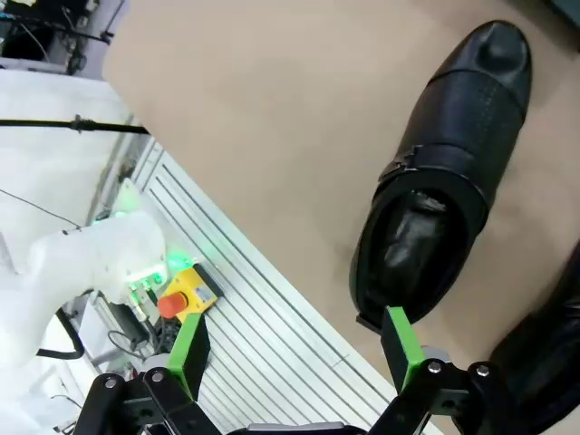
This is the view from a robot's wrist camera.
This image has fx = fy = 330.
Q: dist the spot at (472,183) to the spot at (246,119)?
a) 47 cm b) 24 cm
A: b
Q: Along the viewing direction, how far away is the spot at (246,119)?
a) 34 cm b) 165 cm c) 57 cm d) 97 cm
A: a
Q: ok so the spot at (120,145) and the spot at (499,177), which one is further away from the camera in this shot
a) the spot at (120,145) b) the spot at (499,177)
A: a
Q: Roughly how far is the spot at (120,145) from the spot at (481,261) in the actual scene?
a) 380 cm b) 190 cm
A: b
